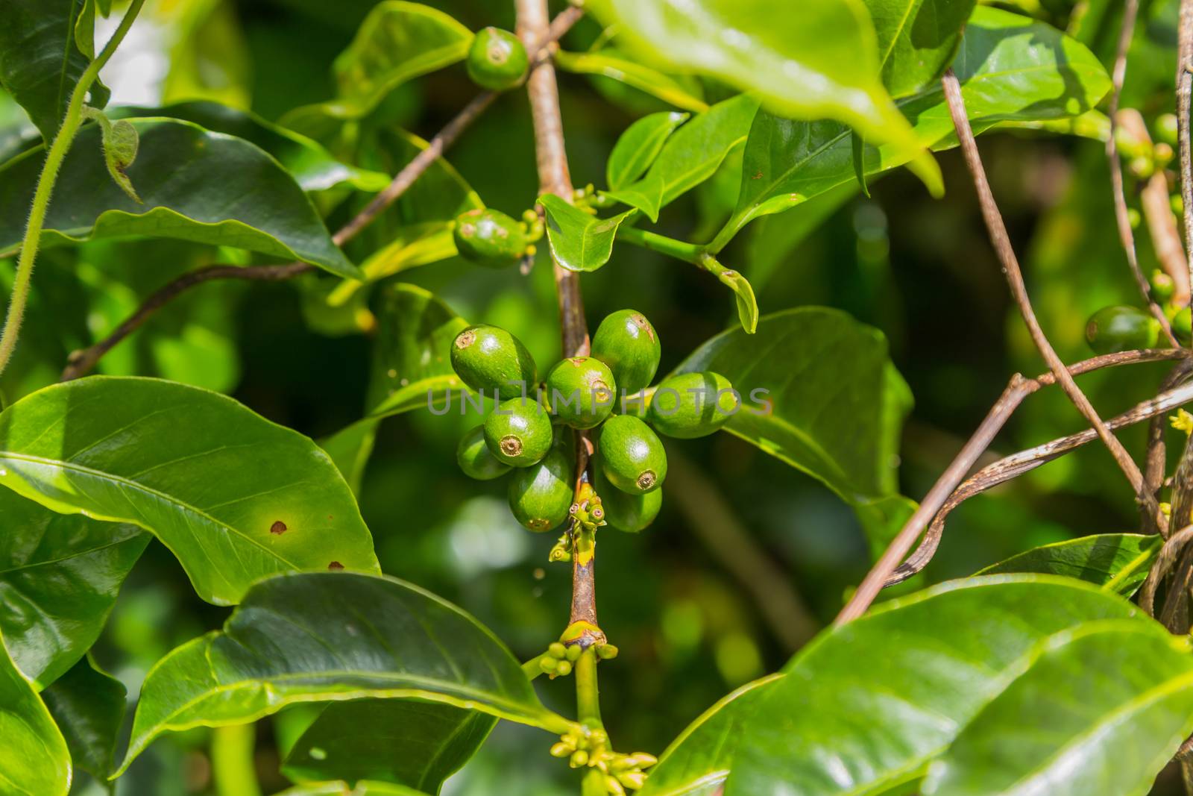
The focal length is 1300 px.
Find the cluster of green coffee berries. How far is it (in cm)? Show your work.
Pixel: (582, 407)
Endpoints: (473, 429), (728, 419)
Span in pixels = √((728 - 473)² + (429 - 419)²) = 255 px
Real span ≈ 3.9 cm
Depth = focal length × real span / span in pixels = 1300 × 3.9 / 255 = 19.9 cm
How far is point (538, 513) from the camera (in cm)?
19.2
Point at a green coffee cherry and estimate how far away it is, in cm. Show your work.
Pixel: (493, 362)
Endpoints: (455, 340), (536, 383)
Span in pixels = √((536 - 455)² + (383 - 340)²) = 92 px
Real span ≈ 1.4 cm
Depth = focal length × real span / span in pixels = 1300 × 1.4 / 92 = 19.8 cm
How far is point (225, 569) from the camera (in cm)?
19.5
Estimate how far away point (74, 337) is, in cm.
27.0
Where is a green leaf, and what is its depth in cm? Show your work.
Pixel: (332, 658)
Endpoints: (149, 672), (507, 650)
Span in pixels = √((507 - 149)² + (672 - 650)²) = 359 px
Real span ≈ 4.9 cm
Depth = focal length × real span / span in pixels = 1300 × 4.9 / 359 = 17.7 cm
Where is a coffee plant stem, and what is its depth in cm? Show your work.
Pixel: (1024, 298)
Endpoints: (942, 80), (1160, 521)
Span in pixels = √((1160 - 942)² + (521 - 80)²) = 492 px
Real span ≈ 7.5 cm
Depth = focal length × real span / span in pixels = 1300 × 7.5 / 492 = 19.8 cm
